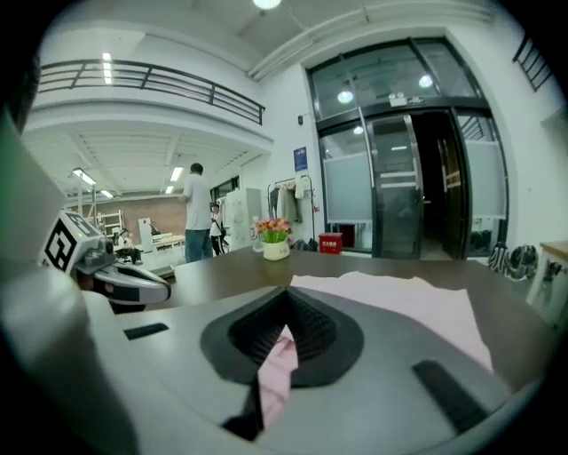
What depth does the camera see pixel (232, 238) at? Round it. It's about 361 cm away.
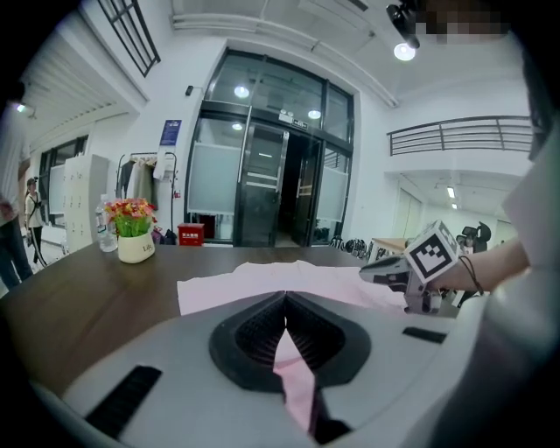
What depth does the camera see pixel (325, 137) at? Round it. It's about 254 cm away.
